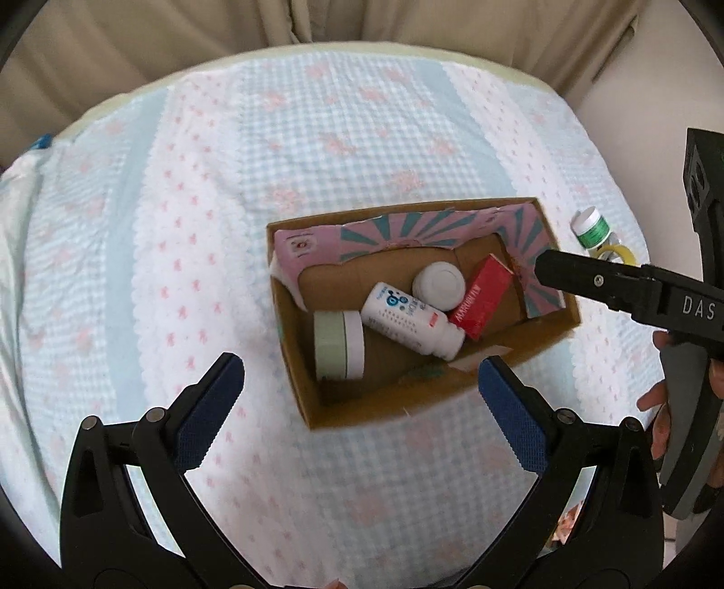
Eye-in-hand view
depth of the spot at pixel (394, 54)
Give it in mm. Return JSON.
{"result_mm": 461}
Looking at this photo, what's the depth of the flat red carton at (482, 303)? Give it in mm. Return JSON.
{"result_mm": 296}
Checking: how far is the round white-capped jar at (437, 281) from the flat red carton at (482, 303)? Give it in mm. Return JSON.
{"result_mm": 62}
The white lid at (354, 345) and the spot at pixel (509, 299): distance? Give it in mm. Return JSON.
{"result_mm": 236}
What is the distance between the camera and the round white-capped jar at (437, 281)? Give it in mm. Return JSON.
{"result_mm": 292}
